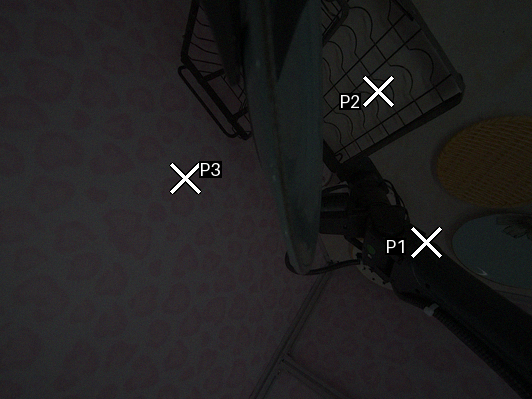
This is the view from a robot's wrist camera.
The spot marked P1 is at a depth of 30 cm.
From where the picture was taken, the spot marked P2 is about 48 cm away.
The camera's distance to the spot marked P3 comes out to 57 cm.
